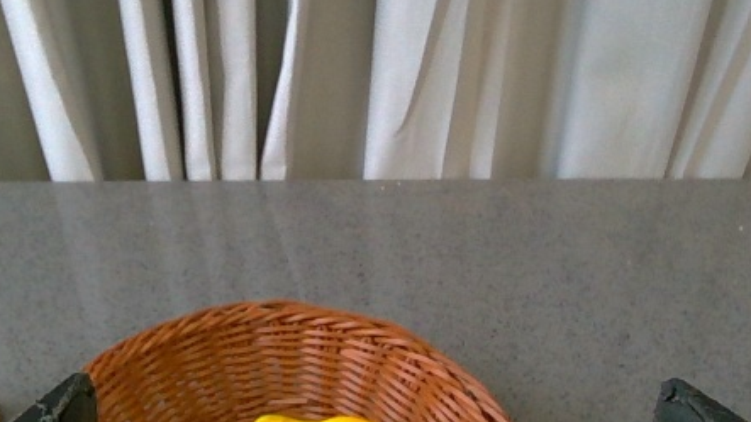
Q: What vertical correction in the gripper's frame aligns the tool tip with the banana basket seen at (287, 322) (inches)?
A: down: 6.3 inches
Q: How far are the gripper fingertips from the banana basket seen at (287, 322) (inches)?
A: about 11.2 inches
